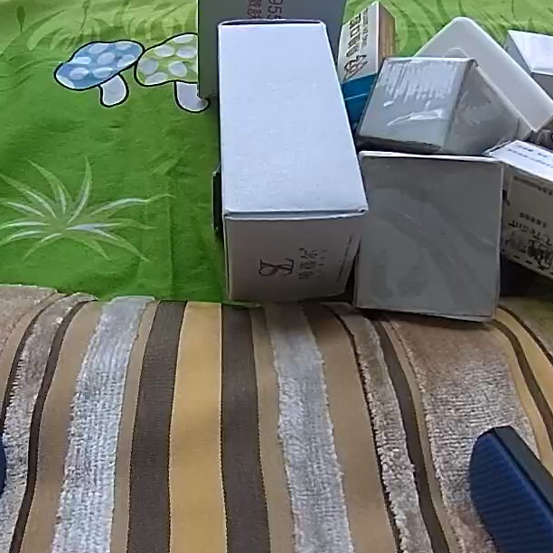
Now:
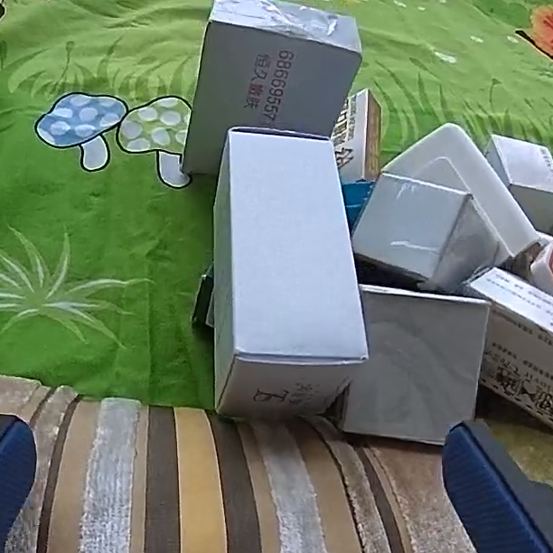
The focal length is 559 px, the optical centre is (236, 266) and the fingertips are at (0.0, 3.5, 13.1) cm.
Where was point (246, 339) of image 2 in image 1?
[236, 200]
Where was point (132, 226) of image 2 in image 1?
[152, 150]
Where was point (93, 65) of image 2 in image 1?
[109, 17]
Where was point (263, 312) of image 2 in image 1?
[254, 176]
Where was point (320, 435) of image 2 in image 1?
[335, 314]
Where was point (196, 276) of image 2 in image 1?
[211, 181]
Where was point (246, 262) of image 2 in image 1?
[236, 133]
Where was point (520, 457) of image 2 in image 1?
out of view
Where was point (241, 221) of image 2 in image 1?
[230, 99]
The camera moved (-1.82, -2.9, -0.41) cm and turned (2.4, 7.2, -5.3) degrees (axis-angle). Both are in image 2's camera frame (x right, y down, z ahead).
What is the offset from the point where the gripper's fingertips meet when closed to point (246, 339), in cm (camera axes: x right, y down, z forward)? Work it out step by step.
Same point in image 1: (236, 200)
Lens distortion: small
With the camera's turn undone = (236, 200) rotated by (-2.4, -7.2, 5.3) degrees = (171, 220)
Disparity in y = 220 - 339 = -119 px
Pixels from centre = 220 - 266 = -46 px
Depth = (focal length × move down - pixels from centre × move ahead) / disparity = (559 × (-2.9) - (-46) × (-0.41)) / (-119) = (-1621.1 - 18.86) / (-119) = -1639.96 / (-119) = 13.8 cm
Right of the camera = (x - centre x) × depth / focal length = (246 - 236) × 13.8 / 559 = 0.2 cm
Down from the camera = (y - centre y) × depth / focal length = (339 - 266) × 13.8 / 559 = 1.8 cm
From the fingertips = (right, down, depth) - fingertips = (0.2, 1.8, 13.8) - (0.0, 3.5, 13.1) = (0.2, -1.7, 0.7) cm
Between the fingers? maybe
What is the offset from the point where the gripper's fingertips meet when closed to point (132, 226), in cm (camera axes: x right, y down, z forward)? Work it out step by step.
Same point in image 1: (152, 150)
Lens distortion: small
With the camera's turn undone = (152, 150) rotated by (-2.4, -7.2, 5.3) degrees = (90, 161)
Disparity in y = 161 - 226 = -65 px
Pixels from centre = 161 - 266 = -105 px
Depth = (focal length × move down - pixels from centre × move ahead) / disparity = (559 × (-2.9) - (-105) × (-0.41)) / (-65) = (-1621.1 - 43.05) / (-65) = -1664.15 / (-65) = 25.6 cm
Right of the camera = (x - centre x) × depth / focal length = (132 - 236) × 25.6 / 559 = -4.8 cm
Down from the camera = (y - centre y) × depth / focal length = (226 - 266) × 25.6 / 559 = -1.8 cm
From the fingertips = (right, down, depth) - fingertips = (-4.8, -1.8, 25.6) - (0.0, 3.5, 13.1) = (-4.8, -5.3, 12.5) cm
Between the fingers? no
